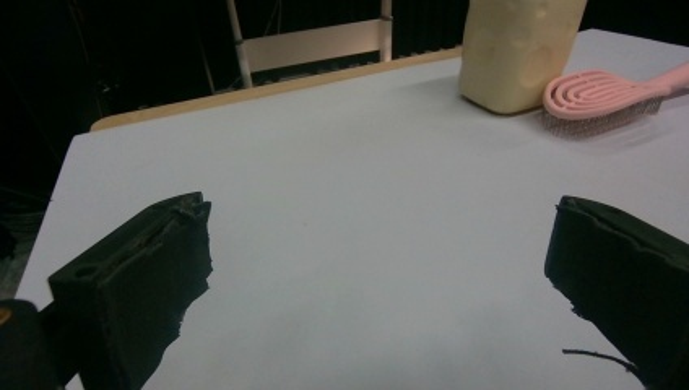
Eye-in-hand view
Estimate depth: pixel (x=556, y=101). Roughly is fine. It's about 33 cm away.
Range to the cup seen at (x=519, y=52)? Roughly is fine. Its depth is about 32 cm.
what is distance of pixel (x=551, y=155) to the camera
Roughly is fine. The depth is 30 cm.
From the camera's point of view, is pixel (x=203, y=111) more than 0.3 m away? yes
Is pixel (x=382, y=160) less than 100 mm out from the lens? no
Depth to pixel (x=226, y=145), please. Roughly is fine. Roughly 34 cm from the viewpoint.
